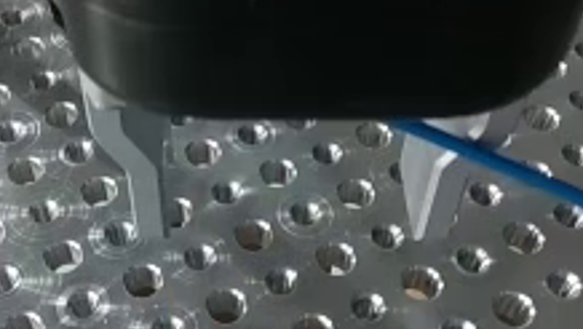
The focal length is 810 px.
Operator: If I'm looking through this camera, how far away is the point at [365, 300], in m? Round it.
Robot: 0.19 metres.
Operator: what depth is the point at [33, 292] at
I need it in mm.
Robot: 179 millimetres.
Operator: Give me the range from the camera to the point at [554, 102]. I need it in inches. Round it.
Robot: 9 inches.
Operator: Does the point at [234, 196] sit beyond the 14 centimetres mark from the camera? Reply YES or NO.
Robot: YES.
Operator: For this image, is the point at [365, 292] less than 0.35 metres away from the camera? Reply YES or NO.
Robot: YES.
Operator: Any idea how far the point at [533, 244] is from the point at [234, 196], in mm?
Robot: 72 millimetres.
